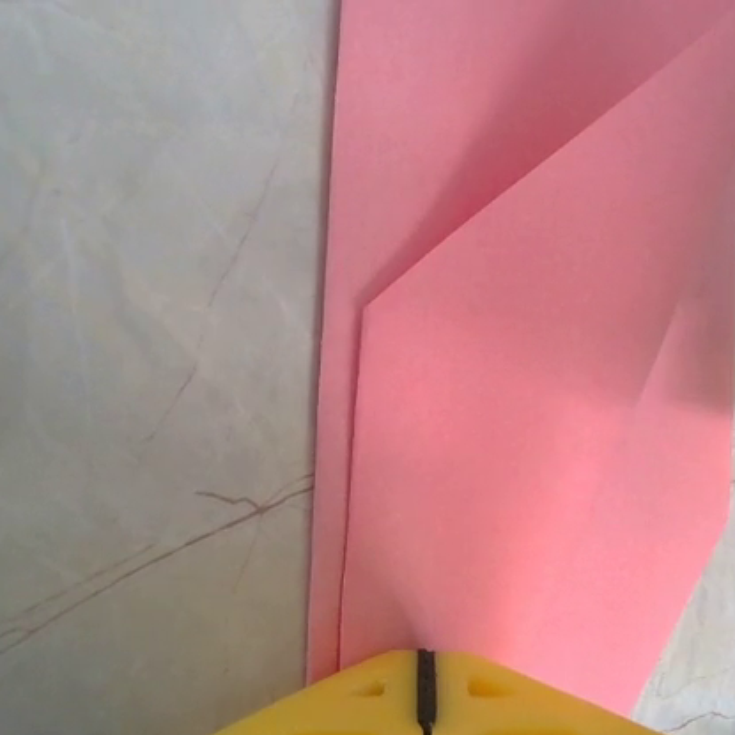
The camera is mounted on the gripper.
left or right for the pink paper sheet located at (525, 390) Should be right.
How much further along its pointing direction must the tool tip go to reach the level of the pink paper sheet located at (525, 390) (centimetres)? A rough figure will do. Close to 3 cm.
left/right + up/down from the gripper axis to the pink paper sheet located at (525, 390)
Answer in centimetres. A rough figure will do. Go 1 cm right and 3 cm up.
